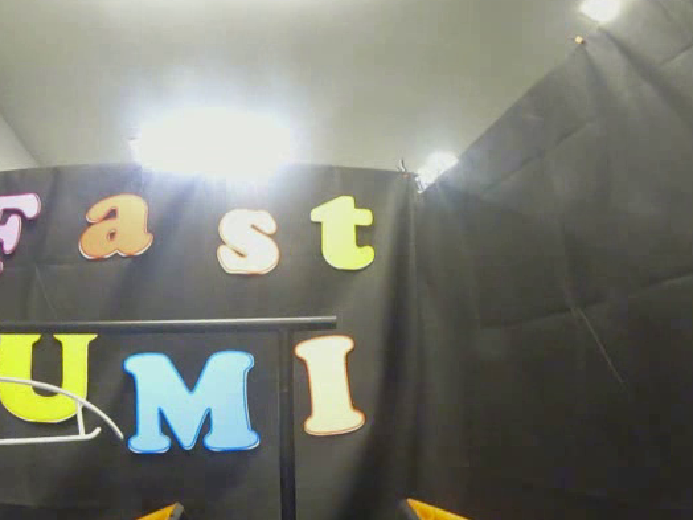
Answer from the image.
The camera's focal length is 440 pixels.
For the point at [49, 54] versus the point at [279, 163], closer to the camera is the point at [279, 163].
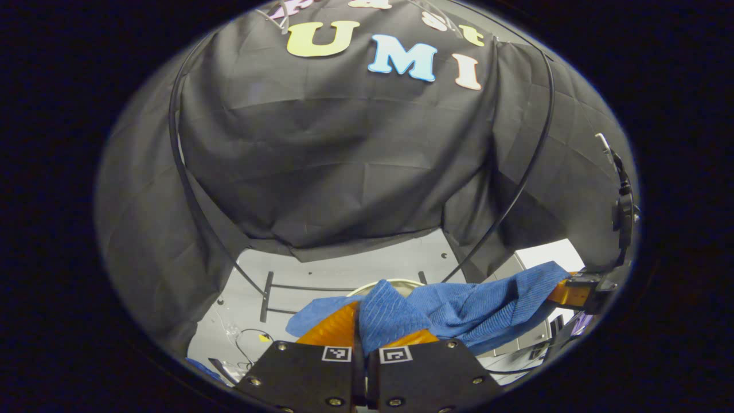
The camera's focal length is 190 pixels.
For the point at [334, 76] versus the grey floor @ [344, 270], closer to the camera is the point at [334, 76].
